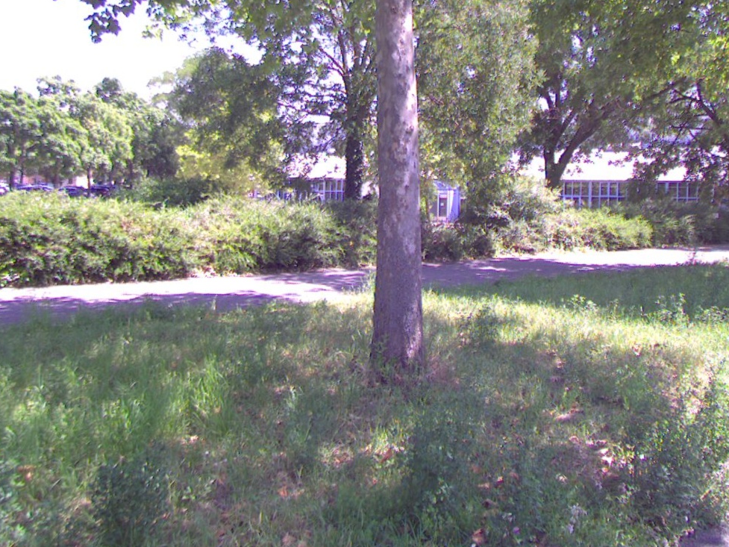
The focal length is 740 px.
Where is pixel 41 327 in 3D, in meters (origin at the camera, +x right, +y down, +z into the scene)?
(-3.09, 0.50, 7.10)

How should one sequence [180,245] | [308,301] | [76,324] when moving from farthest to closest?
[180,245] → [308,301] → [76,324]

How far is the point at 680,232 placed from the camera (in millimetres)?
24845

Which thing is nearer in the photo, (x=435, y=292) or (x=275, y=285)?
(x=435, y=292)

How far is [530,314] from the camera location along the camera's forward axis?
346 inches

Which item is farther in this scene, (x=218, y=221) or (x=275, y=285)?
(x=218, y=221)

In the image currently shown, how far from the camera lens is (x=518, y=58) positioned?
1951cm

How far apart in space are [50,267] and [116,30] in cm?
496

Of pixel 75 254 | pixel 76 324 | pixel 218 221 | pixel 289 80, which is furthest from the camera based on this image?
pixel 289 80

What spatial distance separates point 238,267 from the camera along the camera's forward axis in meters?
13.3

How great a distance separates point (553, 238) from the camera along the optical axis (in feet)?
66.8

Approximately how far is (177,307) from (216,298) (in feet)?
6.09

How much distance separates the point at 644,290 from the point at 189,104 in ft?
43.8

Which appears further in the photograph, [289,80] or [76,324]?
[289,80]

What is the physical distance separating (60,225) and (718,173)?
38.8 meters

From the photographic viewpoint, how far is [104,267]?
38.3 feet

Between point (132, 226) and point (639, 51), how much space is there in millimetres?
9550

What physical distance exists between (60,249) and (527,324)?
706 cm

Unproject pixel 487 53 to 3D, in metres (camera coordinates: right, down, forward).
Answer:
(2.69, -4.60, 15.82)

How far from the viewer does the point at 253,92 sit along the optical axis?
1879 cm

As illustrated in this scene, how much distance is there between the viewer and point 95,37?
707 centimetres

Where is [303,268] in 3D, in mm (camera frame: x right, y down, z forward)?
(-1178, -107, 14303)

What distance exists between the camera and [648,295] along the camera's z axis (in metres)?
10.3
